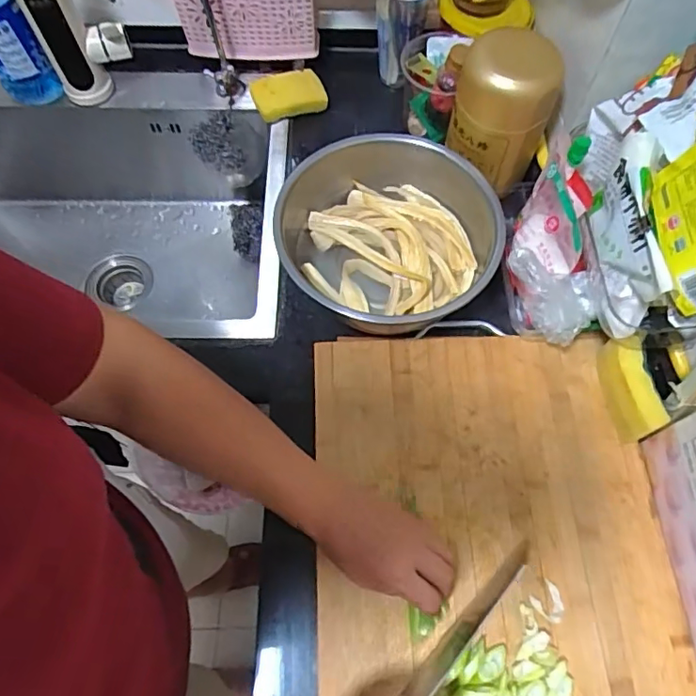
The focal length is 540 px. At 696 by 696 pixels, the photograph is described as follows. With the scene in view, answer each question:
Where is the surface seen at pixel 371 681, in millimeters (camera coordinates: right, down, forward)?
(21, 292, 481)

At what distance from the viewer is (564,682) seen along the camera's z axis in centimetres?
46.7

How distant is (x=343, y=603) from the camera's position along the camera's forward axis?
510 mm

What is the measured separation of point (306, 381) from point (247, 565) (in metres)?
0.730

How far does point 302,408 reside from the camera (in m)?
0.587

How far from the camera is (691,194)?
1.450 ft

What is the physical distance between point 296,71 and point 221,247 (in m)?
0.308

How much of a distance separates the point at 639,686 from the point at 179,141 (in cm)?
85.1

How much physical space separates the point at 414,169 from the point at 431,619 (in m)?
0.477

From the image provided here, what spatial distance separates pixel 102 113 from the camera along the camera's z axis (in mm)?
770

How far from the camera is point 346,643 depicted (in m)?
0.497

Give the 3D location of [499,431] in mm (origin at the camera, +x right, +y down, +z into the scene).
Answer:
(161, 87, 562)

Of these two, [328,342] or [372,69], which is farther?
[372,69]

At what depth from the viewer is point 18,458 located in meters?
0.255

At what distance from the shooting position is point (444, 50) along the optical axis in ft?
2.156

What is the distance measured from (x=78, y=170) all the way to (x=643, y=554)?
938 mm

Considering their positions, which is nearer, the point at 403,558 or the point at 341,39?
the point at 403,558

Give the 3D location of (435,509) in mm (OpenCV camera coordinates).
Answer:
(87, 160, 536)

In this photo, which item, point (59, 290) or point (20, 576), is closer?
point (20, 576)

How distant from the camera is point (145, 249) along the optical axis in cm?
90.3

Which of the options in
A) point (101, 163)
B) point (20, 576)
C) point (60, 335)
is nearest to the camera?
point (20, 576)

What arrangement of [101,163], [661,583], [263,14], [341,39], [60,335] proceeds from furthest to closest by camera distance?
1. [101,163]
2. [341,39]
3. [263,14]
4. [661,583]
5. [60,335]
